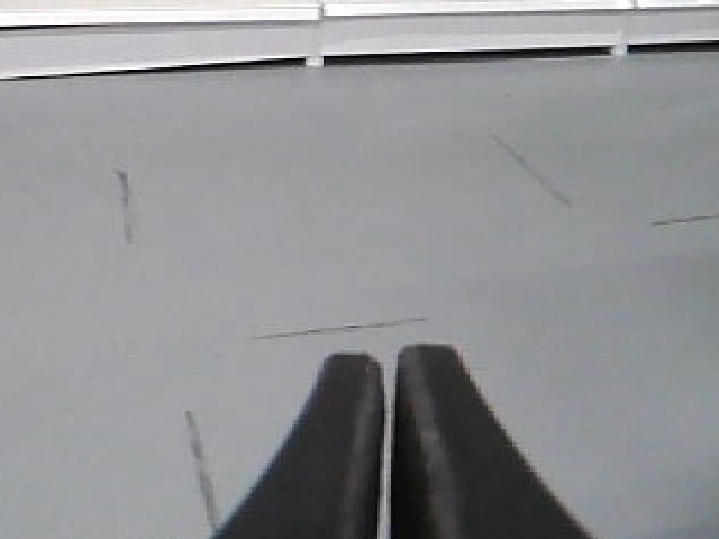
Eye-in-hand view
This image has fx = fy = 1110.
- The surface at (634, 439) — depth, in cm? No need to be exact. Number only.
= 162
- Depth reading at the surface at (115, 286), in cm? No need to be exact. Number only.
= 188
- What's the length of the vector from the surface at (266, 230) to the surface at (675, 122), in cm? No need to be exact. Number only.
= 115
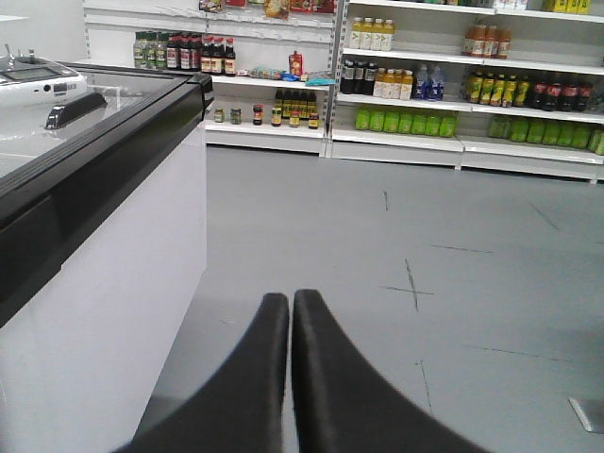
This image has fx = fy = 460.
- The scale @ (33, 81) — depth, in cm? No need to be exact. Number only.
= 71
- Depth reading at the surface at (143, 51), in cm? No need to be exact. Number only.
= 322
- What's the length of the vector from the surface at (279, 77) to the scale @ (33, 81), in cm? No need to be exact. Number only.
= 261
